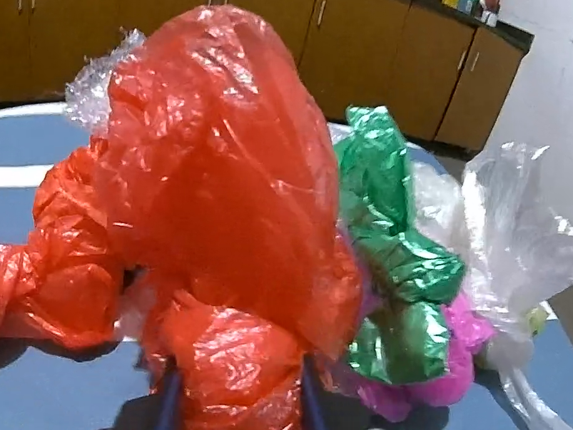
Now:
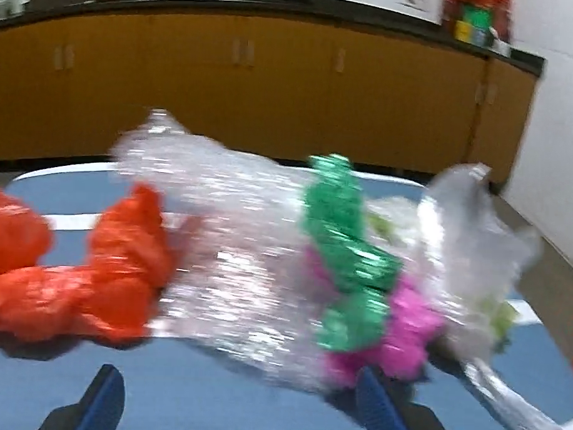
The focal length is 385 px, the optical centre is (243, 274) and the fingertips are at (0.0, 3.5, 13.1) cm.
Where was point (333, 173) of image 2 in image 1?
[371, 132]
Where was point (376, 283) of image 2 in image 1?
[438, 293]
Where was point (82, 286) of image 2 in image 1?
[24, 275]
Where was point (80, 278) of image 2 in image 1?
[22, 263]
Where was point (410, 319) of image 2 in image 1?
[463, 333]
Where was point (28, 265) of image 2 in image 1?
out of view
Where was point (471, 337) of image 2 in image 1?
[517, 348]
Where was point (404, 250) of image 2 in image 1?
[439, 235]
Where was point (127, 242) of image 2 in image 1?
[85, 211]
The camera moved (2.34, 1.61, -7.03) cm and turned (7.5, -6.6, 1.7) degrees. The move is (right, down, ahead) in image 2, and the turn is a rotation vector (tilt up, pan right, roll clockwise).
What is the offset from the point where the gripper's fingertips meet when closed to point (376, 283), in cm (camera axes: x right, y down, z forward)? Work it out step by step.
In image 1: (438, 293)
Lens distortion: too large to triangulate
Depth by eye ≈ 19.2 cm
Right of the camera ≈ 7.0 cm
Down from the camera ≈ 0.4 cm
Offset = (right, down, depth) - fingertips = (7.0, 0.4, 19.2) - (0.0, 3.5, 13.1) = (7.0, -3.1, 6.1) cm
If I closed now, would that point be between the fingertips? no
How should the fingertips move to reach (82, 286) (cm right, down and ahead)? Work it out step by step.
In image 1: (24, 275)
Lens distortion: noticeable, but triangulation still works here
Without the rotation = (24, 275) rotated by (-7.5, 6.6, -1.7) degrees = (78, 330)
Disparity in y = 330 - 286 = 44 px
Pixels from centre = 330 - 274 = 56 px
Depth = (focal length · move down - pixels from centre · move ahead) / disparity = (385 · 1.61 - 56 · (-7.03)) / 44 = (619.85 - (-393.68)) / 44 = 1013.53 / 44 = 23.0 cm
Right of the camera ≈ -10.2 cm
Down from the camera ≈ 0.8 cm
Offset = (right, down, depth) - fingertips = (-10.2, 0.8, 23.0) - (0.0, 3.5, 13.1) = (-10.2, -2.7, 9.9) cm
If I closed now, would that point be between the fingertips? no
